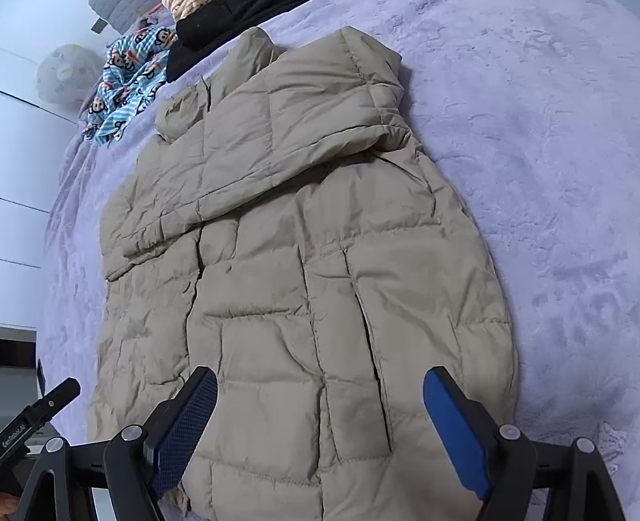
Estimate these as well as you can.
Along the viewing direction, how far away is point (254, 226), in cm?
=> Approx. 26.0cm.
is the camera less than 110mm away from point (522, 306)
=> No.
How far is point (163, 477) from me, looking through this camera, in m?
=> Approx. 0.056m.
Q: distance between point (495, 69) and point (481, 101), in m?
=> Approx. 0.049m.
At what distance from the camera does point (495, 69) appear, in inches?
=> Approx. 8.0in.
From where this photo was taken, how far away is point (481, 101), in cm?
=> Approx. 20.6cm.
